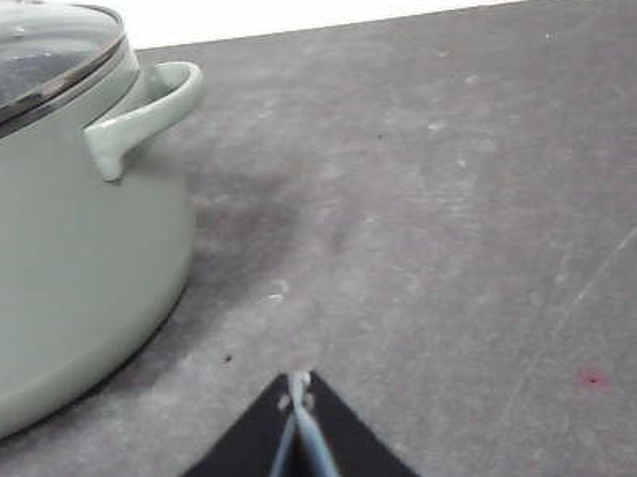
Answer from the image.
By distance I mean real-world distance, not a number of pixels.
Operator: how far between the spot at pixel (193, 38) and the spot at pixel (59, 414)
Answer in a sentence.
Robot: My estimate is 59.5 centimetres.
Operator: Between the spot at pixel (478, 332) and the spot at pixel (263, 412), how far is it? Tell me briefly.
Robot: Best guess: 23.2 centimetres.
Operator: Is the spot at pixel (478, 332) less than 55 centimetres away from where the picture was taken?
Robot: yes
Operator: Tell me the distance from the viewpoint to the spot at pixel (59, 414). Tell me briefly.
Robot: About 33.3 centimetres from the camera.
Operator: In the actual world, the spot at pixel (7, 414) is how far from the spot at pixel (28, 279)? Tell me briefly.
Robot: roughly 5.9 centimetres
